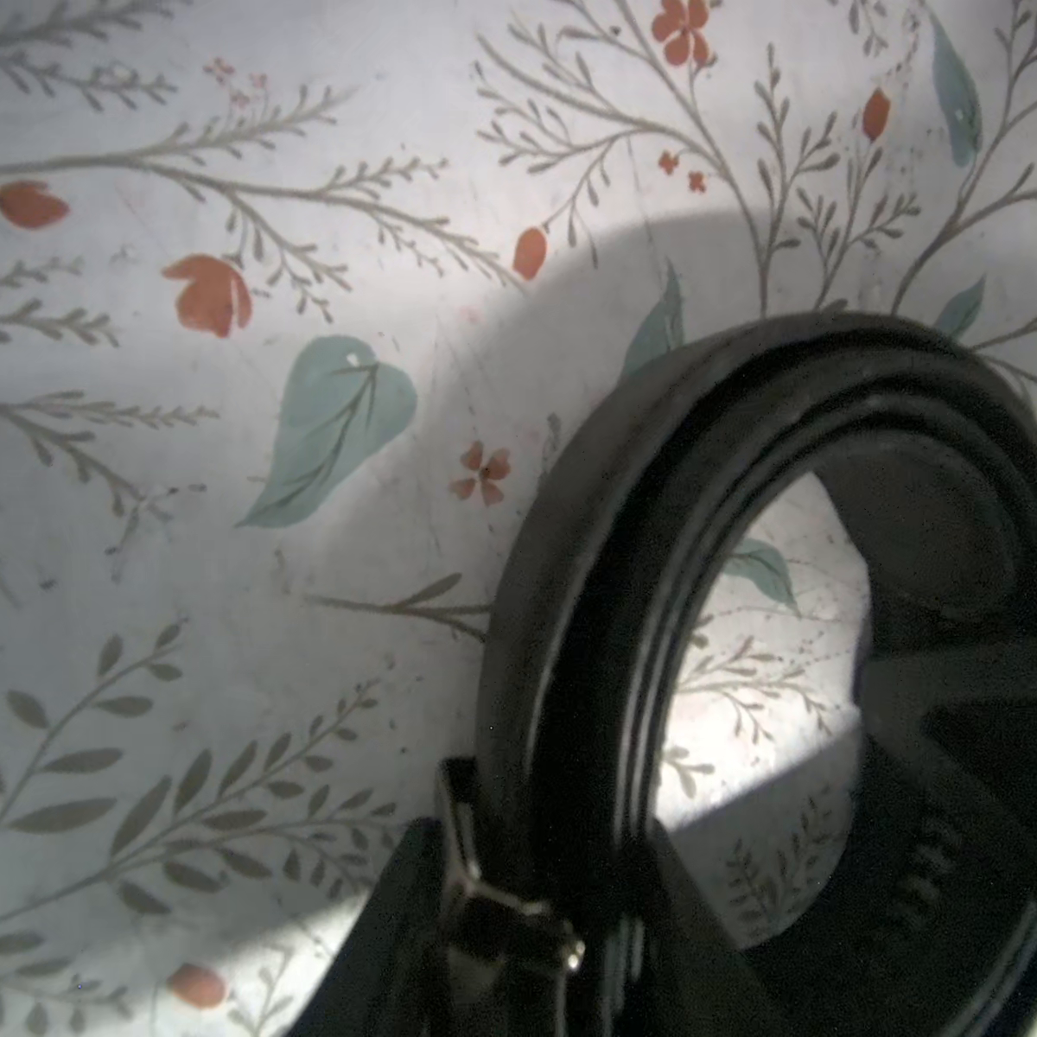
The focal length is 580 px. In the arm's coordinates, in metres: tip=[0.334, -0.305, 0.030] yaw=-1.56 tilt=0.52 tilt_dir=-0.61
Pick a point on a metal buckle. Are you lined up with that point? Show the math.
Metal buckle: pixel (499, 912)
Where the gripper would land: (532, 849)
Gap right in the image ≈ -0.010 m
Gap up in the image ≈ 0.002 m
Image right, in the arm's axes = (cos(yaw), sin(yaw)) = (cos(-1.56), sin(-1.56)) = (0.011, -1.000)
Image up, in the arm's axes = (-sin(yaw), cos(yaw)) = (1.000, 0.011)
Move = gap right × image right + gap up × image up = -0.010 × (0.011, -1.000) + 0.002 × (1.000, 0.011) = (0.002, 0.010) m
Goal = tip + move = (0.334, -0.305) + (0.002, 0.010) = (0.336, -0.295) m
Distance to move = √(0.002² + 0.010²) = 0.010 m
Lined up (within 0.02 m)? 0.010 < 0.02, so yes
